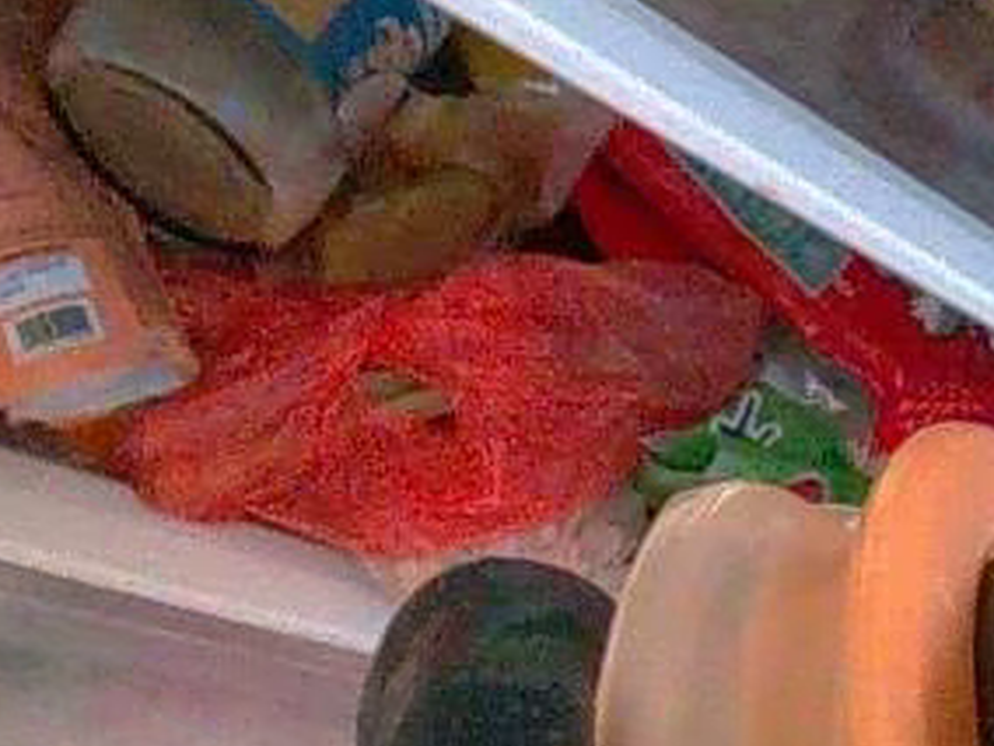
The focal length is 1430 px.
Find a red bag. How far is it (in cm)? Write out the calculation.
Location: (460, 411)
Opposite edges: (133, 417), (727, 396)
Size in pixels = sqrt((727 - 133)**2 + (417 - 396)**2) = 594 px
Real size ~ 17.7 cm
Depth = focal length * real size / size in pixels = 1430 * 17.7 / 594 = 42.6 cm
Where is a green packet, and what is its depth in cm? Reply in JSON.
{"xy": [771, 436], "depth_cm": 46.4}
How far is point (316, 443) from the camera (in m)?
0.42
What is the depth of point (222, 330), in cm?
41.8
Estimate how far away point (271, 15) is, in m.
0.37
